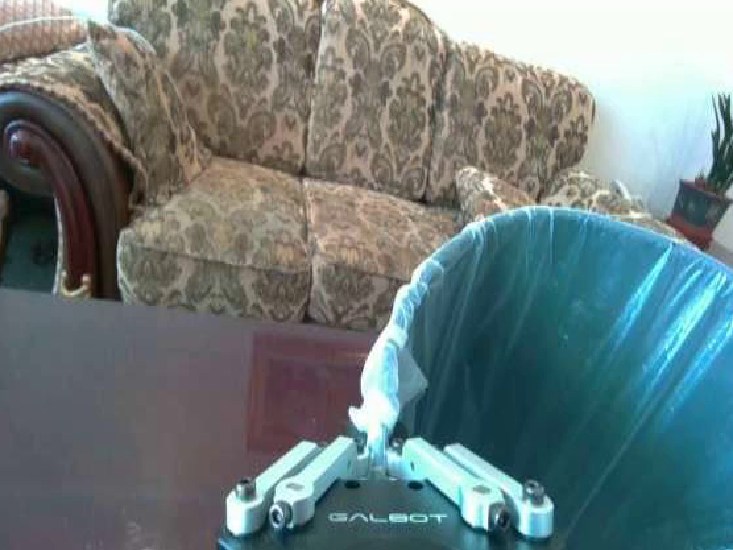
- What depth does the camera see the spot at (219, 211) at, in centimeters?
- roughly 126.0 cm
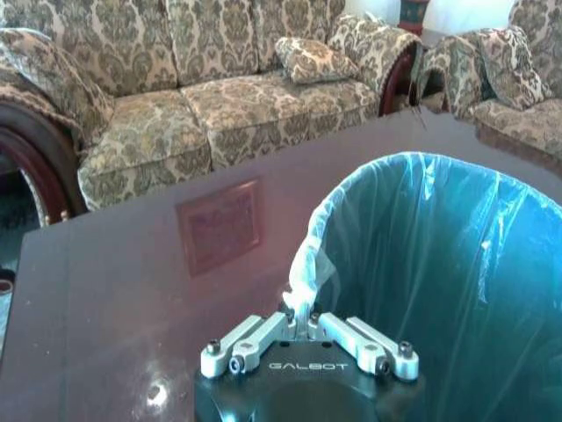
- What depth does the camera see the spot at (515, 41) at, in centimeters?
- roughly 167.6 cm
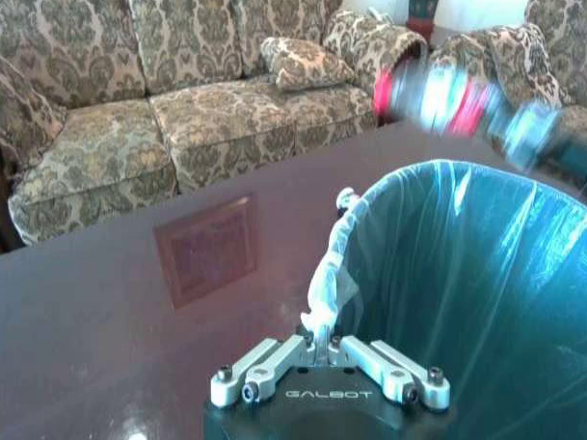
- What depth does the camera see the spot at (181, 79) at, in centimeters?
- roughly 169.9 cm
